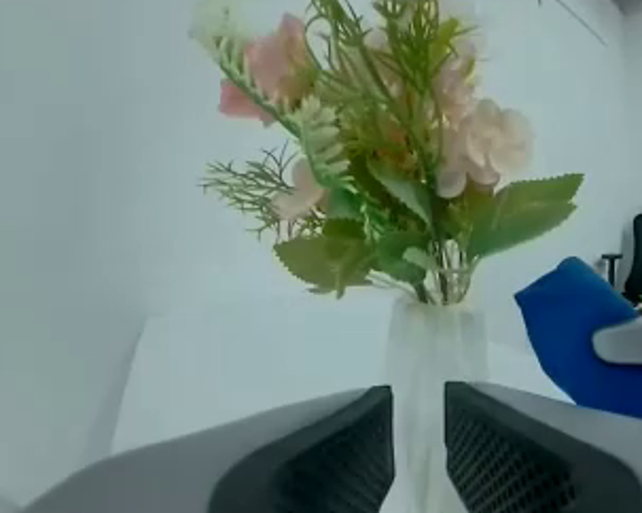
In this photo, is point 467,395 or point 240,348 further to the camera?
point 240,348

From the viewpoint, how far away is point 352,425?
87 millimetres

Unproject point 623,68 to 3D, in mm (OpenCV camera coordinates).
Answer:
(1922, -1262, 1291)

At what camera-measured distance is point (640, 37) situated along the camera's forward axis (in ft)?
3.948

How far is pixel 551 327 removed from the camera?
0.638 feet

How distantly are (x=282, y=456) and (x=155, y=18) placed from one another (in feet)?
3.078

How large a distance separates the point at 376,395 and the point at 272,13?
95.6 centimetres

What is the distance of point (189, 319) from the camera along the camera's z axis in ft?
2.529

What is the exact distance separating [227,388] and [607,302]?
524mm

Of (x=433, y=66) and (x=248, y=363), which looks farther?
(x=248, y=363)

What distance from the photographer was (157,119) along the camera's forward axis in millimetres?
697

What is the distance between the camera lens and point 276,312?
844 mm

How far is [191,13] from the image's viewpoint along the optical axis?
2.230ft

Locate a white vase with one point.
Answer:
(435,344)

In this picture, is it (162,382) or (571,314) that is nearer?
(571,314)

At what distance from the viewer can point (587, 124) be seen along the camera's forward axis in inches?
46.76

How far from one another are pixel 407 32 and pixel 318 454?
0.127m

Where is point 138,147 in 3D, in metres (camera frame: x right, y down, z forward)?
(-0.420, -0.236, 0.691)

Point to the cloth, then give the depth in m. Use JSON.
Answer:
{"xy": [587, 333], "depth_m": 0.170}
